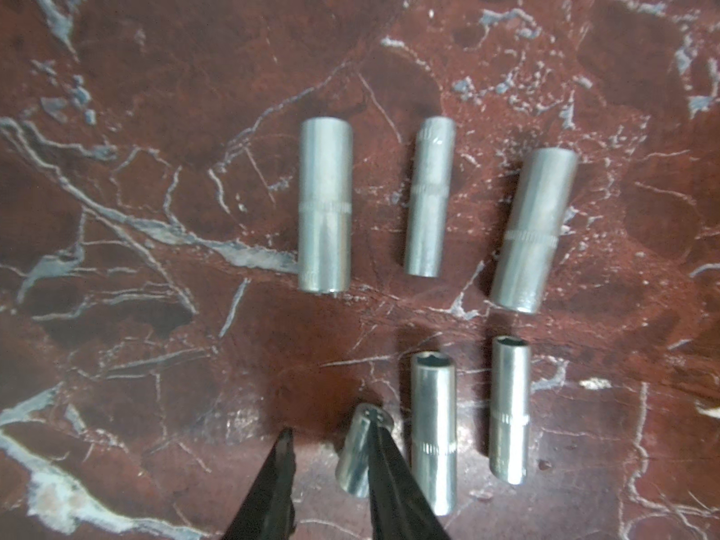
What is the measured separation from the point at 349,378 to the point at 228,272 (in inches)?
2.19

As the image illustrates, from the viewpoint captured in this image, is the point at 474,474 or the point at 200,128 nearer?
the point at 200,128

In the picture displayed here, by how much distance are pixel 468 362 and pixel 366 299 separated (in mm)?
43

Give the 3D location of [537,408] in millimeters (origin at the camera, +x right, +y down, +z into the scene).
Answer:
(65, 48, 119)

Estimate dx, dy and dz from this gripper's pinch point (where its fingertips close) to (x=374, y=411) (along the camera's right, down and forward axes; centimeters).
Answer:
(1.3, -0.4, 1.1)

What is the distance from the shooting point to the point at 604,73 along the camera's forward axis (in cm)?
11.0

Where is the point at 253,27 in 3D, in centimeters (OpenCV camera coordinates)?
(-3.5, -7.4, 9.6)

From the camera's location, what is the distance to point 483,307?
0.371ft

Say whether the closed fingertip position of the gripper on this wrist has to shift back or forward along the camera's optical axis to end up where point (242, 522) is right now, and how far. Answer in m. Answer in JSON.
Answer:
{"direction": "back", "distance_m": 0.036}

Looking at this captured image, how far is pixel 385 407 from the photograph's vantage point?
0.368ft

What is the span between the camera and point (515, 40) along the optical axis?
106 millimetres

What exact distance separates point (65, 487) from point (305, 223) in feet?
0.420

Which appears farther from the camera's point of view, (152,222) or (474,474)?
(474,474)

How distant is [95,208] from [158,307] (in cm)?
3.8

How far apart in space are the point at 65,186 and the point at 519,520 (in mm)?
200

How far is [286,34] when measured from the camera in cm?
9.7

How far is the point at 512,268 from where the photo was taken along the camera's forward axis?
101 mm

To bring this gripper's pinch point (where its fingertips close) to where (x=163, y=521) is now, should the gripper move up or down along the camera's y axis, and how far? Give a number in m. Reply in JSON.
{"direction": "down", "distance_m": 0.038}

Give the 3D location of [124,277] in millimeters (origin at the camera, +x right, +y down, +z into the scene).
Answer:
(-82, 2, 98)

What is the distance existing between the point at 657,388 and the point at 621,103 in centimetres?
9.8

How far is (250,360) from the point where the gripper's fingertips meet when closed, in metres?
0.038

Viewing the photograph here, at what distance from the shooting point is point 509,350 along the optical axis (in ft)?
0.342

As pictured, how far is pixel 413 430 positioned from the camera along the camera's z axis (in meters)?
0.105

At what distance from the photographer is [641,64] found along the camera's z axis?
11.1 centimetres
